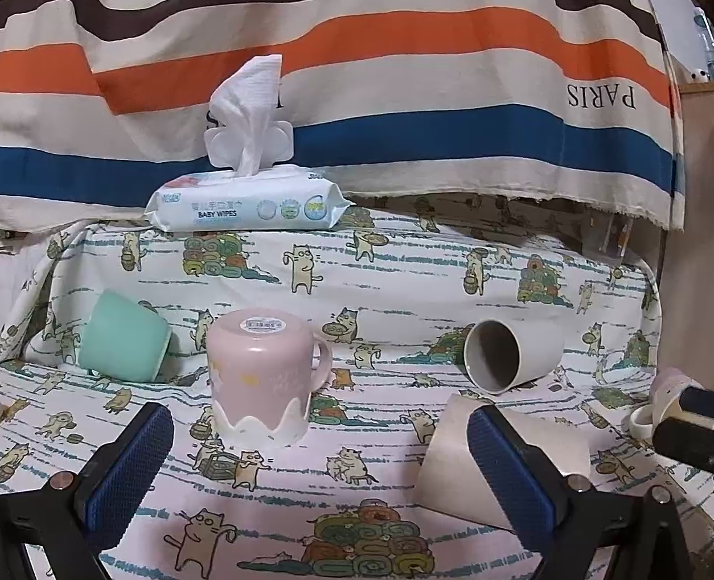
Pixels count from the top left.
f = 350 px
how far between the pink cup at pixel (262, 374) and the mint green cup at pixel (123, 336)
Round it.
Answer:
18 cm
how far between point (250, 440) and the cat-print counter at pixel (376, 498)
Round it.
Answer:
10 cm
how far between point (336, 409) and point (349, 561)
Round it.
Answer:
16 cm
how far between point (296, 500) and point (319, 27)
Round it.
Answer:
50 cm
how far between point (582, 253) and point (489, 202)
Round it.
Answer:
18 cm
